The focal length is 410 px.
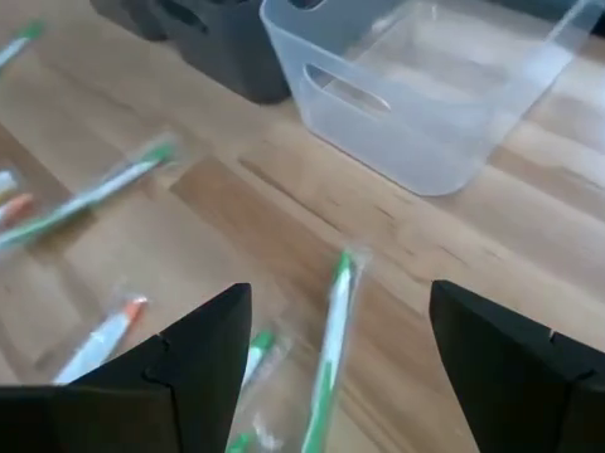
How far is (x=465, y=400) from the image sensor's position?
87 mm

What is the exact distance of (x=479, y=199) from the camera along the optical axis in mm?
232

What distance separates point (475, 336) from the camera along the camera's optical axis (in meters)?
0.082

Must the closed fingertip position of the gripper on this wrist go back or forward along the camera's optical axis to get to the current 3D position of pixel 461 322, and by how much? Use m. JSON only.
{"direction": "back", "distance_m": 0.022}

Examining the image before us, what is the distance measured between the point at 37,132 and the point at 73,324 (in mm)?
175

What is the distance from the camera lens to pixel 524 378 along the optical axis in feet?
0.221

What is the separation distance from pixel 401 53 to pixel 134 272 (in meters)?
0.243

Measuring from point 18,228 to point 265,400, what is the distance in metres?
0.205

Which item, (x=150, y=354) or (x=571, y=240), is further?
(x=571, y=240)

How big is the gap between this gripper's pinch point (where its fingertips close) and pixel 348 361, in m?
0.101

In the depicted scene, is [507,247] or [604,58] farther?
[604,58]

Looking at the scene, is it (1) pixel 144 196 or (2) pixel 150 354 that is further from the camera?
(1) pixel 144 196

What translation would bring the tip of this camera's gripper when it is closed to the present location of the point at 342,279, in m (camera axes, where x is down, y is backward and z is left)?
(0.010, -0.110, -0.010)

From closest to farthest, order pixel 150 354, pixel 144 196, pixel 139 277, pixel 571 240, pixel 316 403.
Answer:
pixel 150 354, pixel 316 403, pixel 571 240, pixel 139 277, pixel 144 196

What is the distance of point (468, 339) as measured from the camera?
85 millimetres

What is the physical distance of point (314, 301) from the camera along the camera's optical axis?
21.6cm

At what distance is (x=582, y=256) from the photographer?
207 mm

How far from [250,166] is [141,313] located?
112mm

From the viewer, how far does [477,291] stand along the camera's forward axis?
206 millimetres

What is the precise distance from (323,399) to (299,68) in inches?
6.88

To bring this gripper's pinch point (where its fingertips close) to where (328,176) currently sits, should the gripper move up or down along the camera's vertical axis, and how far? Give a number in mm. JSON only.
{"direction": "up", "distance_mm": 50}

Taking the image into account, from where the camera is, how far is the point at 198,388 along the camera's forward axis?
6.7cm

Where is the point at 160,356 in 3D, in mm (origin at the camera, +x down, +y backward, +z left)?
(21, -65, 23)

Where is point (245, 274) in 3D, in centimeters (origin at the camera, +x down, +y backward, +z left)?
(2.7, -22.9, 3.2)

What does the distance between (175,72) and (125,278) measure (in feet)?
0.598

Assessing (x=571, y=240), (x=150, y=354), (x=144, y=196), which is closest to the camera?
(x=150, y=354)

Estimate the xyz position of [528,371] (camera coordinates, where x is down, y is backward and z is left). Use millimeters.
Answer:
(24, -66, -37)
